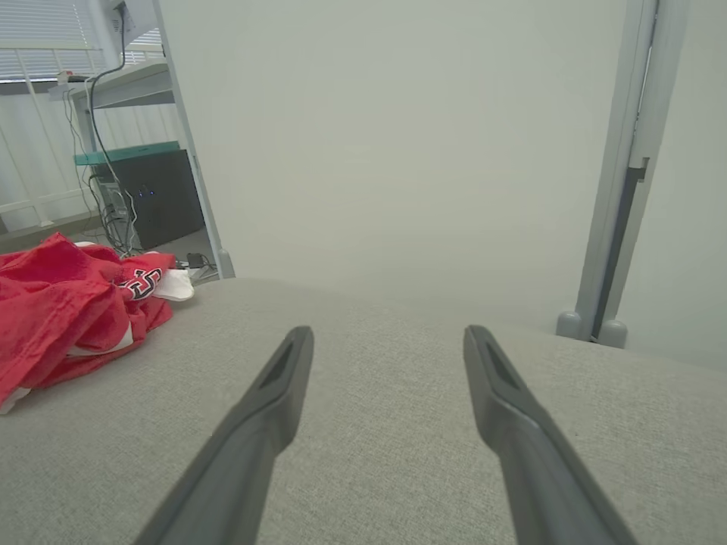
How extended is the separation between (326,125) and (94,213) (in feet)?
8.94

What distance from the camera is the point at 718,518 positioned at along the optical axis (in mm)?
179

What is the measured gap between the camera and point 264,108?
88.9 cm

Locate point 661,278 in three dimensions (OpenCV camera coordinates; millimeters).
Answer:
(464, 8, 555)

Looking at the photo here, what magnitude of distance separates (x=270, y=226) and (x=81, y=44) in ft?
8.67

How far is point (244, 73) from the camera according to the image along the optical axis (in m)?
0.88

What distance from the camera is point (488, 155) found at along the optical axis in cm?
64.8

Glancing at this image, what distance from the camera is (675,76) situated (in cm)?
47.6

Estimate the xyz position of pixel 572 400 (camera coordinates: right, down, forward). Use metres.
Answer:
(0.162, 0.100, 0.276)

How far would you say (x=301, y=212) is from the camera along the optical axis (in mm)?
946

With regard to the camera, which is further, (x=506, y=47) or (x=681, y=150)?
(x=506, y=47)

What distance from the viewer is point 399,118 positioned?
0.72m

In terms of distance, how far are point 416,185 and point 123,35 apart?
146.4 cm

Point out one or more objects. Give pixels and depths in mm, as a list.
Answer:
- jersey (48, 317): 339 mm
- post (616, 190): 562 mm

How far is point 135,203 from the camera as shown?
2052 mm

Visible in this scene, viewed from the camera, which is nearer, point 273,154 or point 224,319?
point 224,319

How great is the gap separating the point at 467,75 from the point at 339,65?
0.26m

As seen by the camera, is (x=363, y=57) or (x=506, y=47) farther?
(x=363, y=57)
